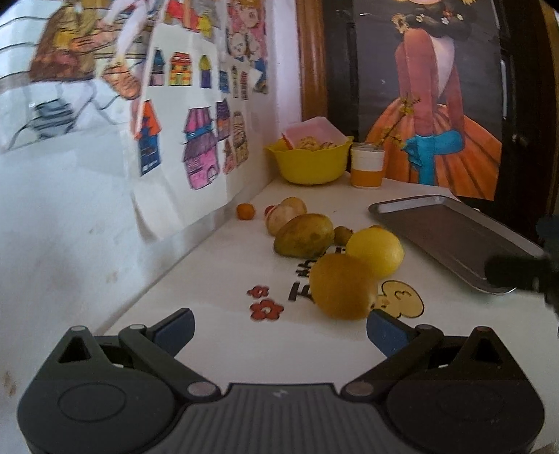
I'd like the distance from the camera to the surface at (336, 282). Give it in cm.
21 cm
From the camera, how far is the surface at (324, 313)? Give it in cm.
22 cm
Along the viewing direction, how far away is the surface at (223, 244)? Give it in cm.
37 cm
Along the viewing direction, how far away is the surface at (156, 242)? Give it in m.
0.29 m
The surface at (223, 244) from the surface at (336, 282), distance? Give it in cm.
21 cm
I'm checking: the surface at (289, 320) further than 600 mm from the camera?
No
